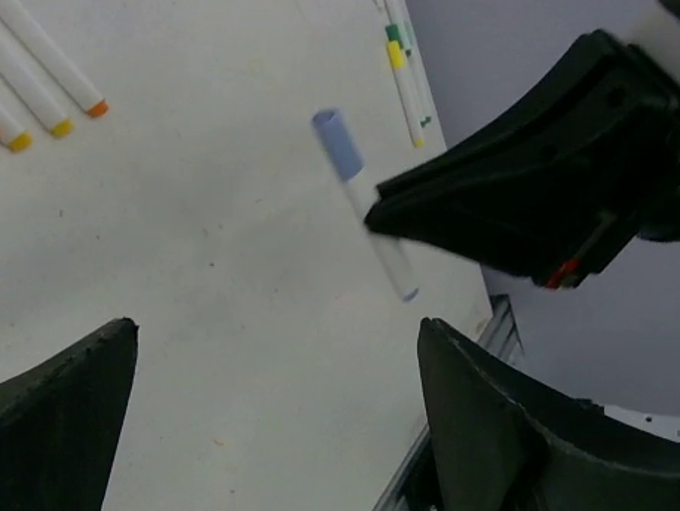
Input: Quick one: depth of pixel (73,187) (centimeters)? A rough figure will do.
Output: 30 cm
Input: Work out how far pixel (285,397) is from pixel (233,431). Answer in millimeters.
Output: 56 mm
